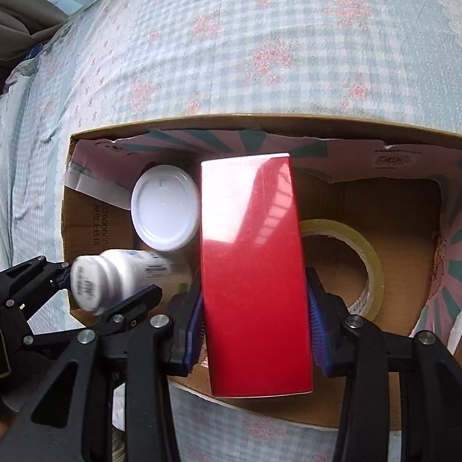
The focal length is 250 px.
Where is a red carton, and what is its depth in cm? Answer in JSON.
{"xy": [254, 278], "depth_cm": 9.7}
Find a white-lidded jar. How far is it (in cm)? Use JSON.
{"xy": [166, 211], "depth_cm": 18.6}
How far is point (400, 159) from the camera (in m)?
0.122
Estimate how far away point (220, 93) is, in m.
0.230
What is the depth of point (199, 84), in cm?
23.9
